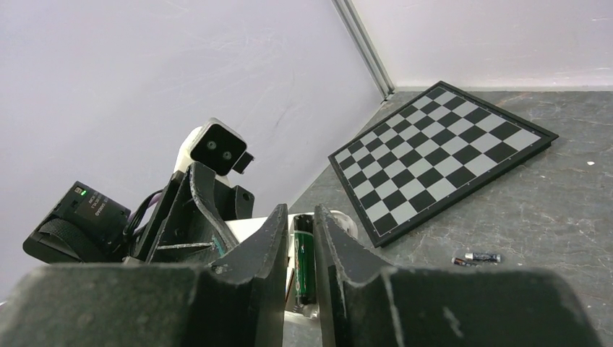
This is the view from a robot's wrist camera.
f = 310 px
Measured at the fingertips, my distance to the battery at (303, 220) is 0.017 meters.
